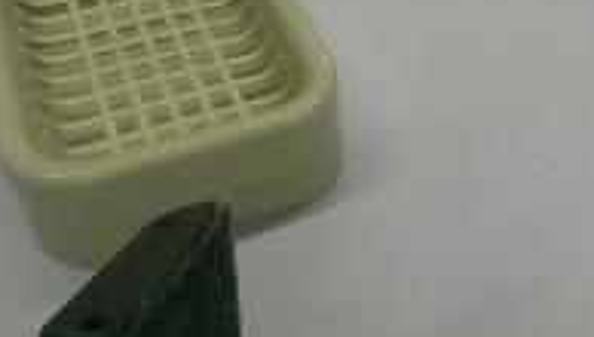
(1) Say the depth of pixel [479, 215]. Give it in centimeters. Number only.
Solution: 18.4
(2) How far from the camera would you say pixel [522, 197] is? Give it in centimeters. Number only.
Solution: 18.7
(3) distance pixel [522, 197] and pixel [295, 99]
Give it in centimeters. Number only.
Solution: 7.1
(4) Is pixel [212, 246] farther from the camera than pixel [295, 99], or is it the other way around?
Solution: pixel [295, 99]
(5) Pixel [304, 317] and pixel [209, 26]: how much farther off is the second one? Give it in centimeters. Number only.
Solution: 5.1
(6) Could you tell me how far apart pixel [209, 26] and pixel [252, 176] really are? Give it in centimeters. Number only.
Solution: 6.6
